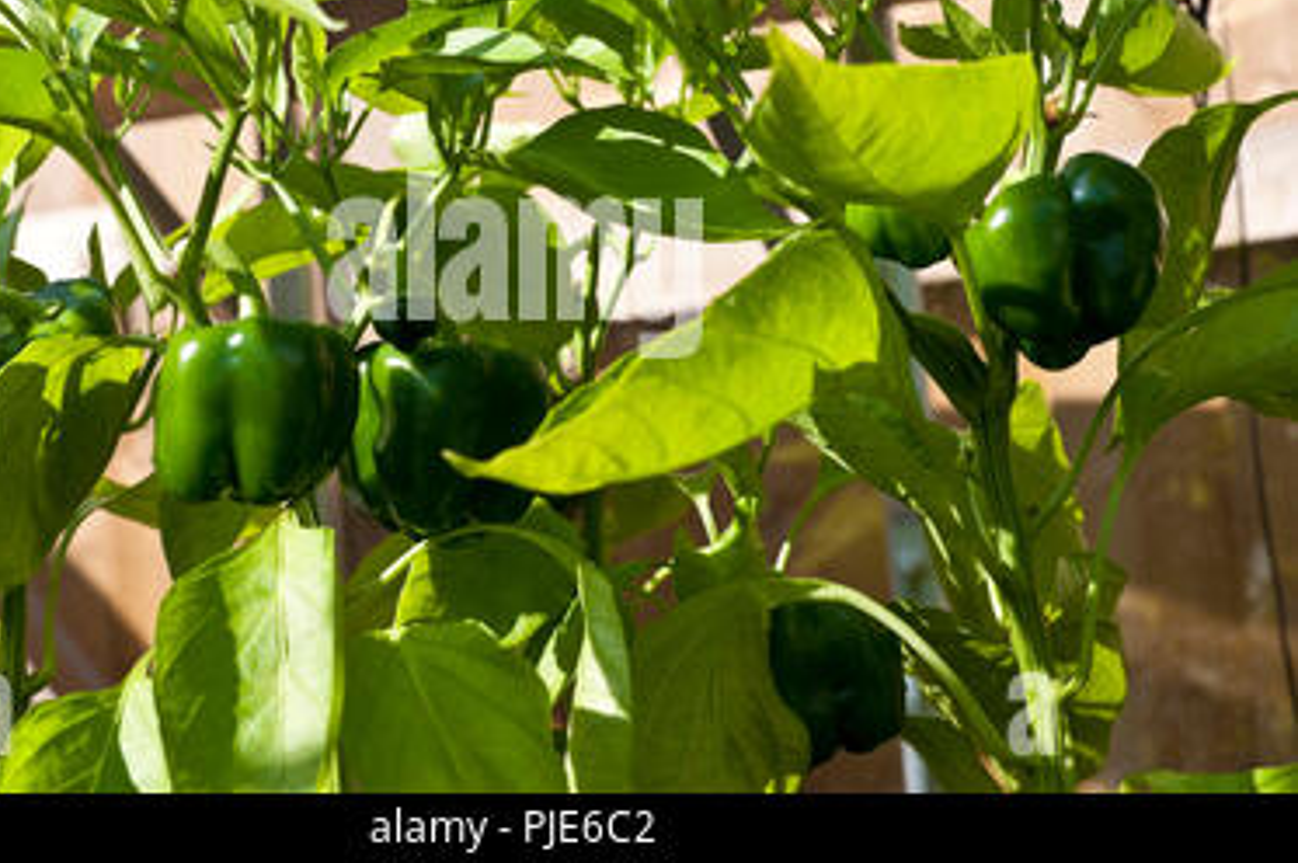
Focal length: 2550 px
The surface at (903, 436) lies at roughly 93.7 cm from the camera.
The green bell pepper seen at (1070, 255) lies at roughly 91.9 cm from the camera.
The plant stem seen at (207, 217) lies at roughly 97.9 cm from the camera.
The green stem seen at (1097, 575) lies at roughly 94.2 cm from the camera.
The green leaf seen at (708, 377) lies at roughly 81.6 cm from the camera.
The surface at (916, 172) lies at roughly 84.7 cm from the camera.
